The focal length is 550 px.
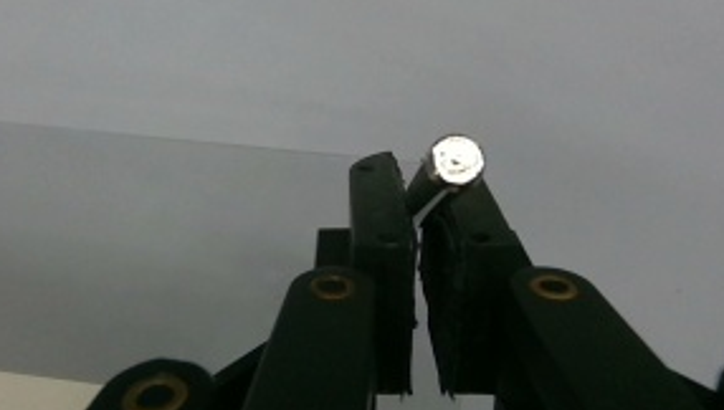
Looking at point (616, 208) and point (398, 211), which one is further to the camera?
point (616, 208)

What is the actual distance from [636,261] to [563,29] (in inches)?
3.59

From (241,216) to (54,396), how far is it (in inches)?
2.78

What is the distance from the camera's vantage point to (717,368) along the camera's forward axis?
17.0cm

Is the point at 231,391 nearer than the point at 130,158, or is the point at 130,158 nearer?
the point at 231,391

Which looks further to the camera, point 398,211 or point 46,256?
point 46,256

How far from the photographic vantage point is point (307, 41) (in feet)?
0.644

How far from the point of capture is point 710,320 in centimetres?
17.5

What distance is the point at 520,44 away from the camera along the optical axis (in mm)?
203

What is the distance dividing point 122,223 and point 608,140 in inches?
6.51

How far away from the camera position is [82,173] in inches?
6.89

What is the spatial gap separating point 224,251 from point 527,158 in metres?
0.105

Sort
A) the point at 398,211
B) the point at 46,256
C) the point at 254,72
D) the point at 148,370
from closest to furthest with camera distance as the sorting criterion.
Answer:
the point at 148,370, the point at 398,211, the point at 46,256, the point at 254,72

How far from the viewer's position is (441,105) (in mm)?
192

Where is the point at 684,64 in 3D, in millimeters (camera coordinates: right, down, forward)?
(123, -54, 206)

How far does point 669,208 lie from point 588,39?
2.75 inches

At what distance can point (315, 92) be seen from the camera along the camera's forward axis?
190 millimetres

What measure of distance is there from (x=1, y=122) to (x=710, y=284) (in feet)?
0.777

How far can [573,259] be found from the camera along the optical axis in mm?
178

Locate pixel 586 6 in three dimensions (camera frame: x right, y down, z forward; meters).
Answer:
(0.088, -0.079, 0.211)

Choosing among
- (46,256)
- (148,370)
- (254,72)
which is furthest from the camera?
(254,72)

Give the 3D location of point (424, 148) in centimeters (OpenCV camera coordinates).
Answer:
(2.1, -2.0, 18.7)

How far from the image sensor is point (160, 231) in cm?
17.1
